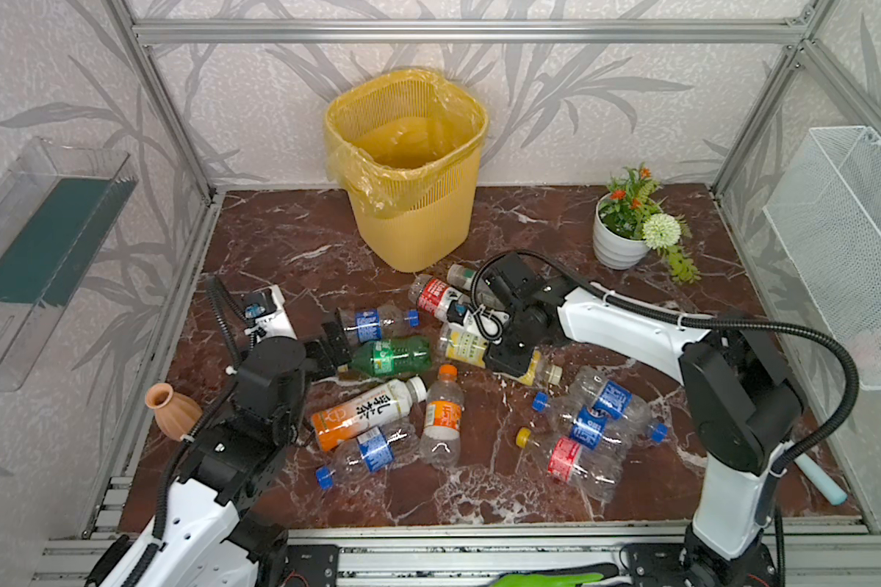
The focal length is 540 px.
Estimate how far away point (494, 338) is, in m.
0.82
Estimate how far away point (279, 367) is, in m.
0.56
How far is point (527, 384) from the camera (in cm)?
90.4
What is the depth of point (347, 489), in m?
0.83
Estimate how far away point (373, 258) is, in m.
1.11
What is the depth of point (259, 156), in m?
1.21
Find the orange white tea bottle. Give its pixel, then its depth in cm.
(333, 425), 83.4 cm
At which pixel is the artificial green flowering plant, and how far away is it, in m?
(631, 206), 0.991 m
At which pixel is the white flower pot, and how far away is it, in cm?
(619, 251), 102.4 cm
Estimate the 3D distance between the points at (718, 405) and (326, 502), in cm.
59.0
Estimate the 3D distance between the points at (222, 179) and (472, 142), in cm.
66.2
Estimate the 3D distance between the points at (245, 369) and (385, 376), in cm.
40.0
